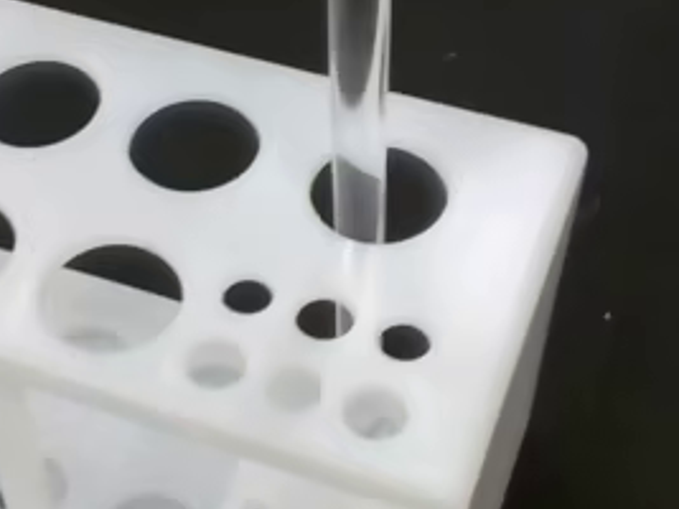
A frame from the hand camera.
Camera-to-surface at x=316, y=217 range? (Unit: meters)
0.243
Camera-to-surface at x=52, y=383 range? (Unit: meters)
0.225
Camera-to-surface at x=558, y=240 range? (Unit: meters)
0.246
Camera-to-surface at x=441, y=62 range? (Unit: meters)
0.384
